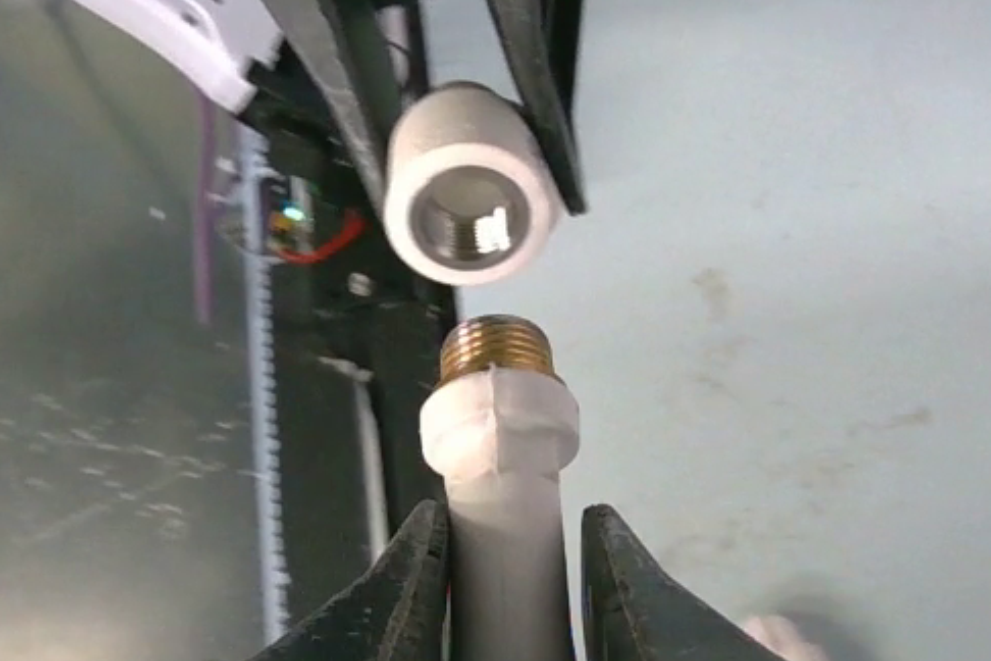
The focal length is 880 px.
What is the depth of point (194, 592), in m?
0.560
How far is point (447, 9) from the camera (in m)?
0.653
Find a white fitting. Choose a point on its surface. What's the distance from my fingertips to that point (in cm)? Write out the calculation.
Where the fingertips would meet: at (518, 521), depth ≈ 14.9 cm
White fitting: at (470, 200), depth ≈ 20.3 cm
Ahead = object depth − fingertip depth = 20.3 − 14.9 = 5.4 cm
Right of the fingertips ≈ -1.1 cm
Down from the fingertips ≈ -6.7 cm
Total distance = √(ahead² + right² + down²) = √(5.4² + (-1.1)² + (-6.7)²) = 8.7 cm
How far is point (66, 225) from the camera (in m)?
0.654
